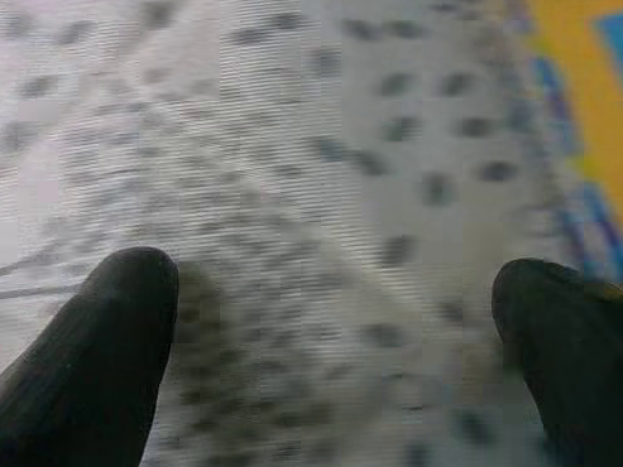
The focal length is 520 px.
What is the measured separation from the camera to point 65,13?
5.19 inches

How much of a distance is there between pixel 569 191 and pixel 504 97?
0.027 meters

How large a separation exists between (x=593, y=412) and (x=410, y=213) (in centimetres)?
5.4

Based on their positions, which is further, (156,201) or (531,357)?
(156,201)

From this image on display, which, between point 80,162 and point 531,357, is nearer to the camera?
point 531,357

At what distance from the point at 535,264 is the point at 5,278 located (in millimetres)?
110

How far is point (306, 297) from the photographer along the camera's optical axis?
10.8 cm

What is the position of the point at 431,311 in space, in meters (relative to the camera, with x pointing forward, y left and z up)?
(0.107, -0.025, -0.016)

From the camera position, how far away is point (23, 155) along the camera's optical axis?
120 mm

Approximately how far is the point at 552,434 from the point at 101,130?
11.2 cm

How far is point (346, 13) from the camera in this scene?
13.0cm

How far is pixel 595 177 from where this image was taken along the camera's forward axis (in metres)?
0.115

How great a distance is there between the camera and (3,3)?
134 mm

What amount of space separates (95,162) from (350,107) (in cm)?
6.1

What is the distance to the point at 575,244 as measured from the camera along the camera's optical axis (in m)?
0.110

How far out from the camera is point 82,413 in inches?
2.43

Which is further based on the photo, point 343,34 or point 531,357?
point 343,34

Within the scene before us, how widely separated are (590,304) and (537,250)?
1.40 inches

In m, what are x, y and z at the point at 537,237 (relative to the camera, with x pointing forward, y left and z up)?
(0.111, -0.049, -0.001)

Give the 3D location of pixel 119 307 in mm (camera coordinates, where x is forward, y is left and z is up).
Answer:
(75, 28, -11)

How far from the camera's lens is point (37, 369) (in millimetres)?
62
